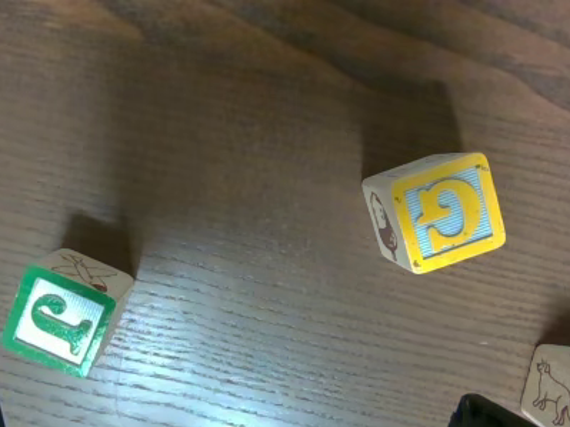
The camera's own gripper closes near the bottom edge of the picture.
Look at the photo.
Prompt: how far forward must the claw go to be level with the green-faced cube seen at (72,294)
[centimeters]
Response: Approximately 5.3 centimeters.

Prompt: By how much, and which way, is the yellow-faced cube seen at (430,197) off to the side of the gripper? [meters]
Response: Looks like 0.062 meters right.

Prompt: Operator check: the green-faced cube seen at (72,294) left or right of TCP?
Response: I'm going with left.

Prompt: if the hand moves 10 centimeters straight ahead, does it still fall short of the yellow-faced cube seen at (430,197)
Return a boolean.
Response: false

